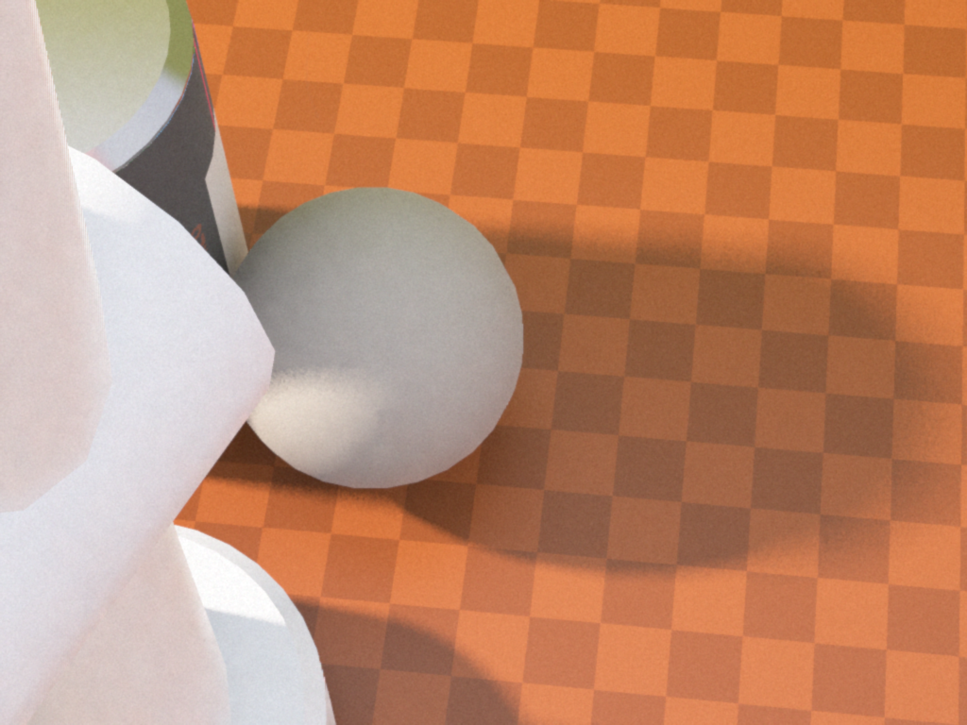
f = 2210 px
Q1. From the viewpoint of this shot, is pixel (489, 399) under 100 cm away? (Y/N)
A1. Y.

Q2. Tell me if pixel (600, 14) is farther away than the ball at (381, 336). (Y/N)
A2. Y.

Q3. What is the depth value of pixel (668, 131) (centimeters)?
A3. ~55.6 cm.

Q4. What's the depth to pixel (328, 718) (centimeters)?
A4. ~45.4 cm.

